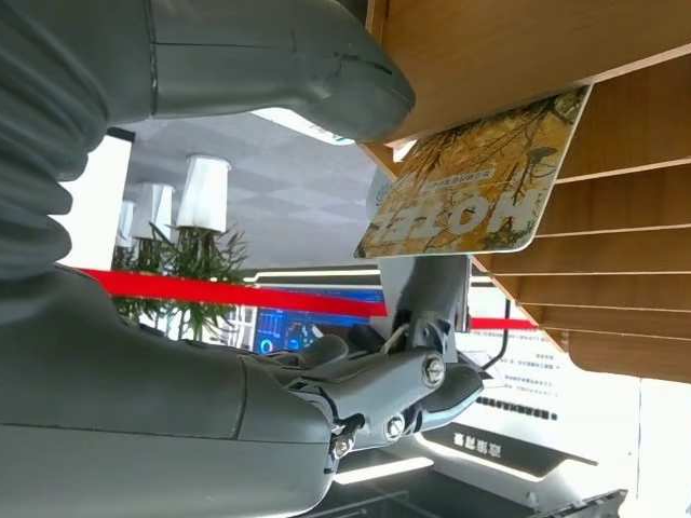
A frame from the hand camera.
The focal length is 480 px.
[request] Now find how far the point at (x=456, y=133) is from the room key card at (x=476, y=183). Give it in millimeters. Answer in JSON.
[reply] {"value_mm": 29}
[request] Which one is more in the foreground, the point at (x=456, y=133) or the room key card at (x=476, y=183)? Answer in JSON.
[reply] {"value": "room key card at (x=476, y=183)"}
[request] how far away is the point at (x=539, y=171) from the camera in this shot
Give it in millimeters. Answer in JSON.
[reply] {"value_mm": 95}
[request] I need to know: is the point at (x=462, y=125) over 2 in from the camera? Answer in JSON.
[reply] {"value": true}
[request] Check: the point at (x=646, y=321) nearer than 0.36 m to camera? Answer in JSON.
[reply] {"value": true}
